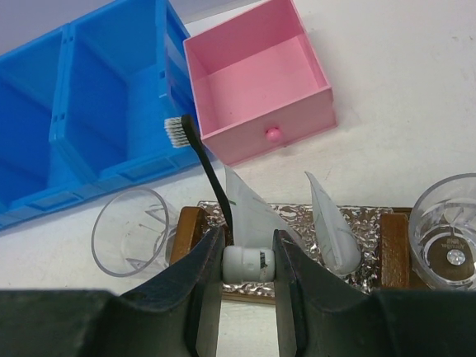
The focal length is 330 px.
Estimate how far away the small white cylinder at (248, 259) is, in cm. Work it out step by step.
True size ≈ 1.3 cm
Opposite edges: (248, 248), (248, 281)
Apparent size = 281 - 248 = 33 px
Depth = focal length * true size / apparent size = 330 * 1.3 / 33 = 13.0 cm
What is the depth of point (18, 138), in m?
0.49
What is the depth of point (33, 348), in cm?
3.0
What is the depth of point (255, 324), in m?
0.34
